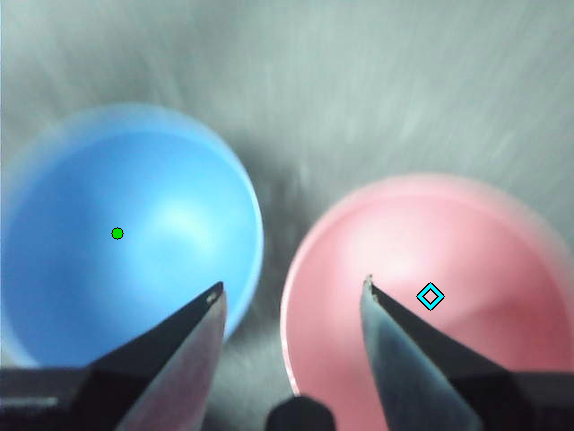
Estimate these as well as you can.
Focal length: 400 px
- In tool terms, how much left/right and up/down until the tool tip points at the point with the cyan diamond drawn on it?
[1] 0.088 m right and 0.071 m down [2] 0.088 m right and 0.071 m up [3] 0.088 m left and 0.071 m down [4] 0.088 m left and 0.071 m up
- [1] 0.088 m right and 0.071 m down
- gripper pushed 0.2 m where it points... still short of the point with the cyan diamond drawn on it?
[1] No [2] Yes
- [1] No
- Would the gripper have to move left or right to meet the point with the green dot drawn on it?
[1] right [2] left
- [2] left
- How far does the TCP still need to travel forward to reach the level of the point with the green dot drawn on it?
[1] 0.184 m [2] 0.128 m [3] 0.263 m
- [2] 0.128 m
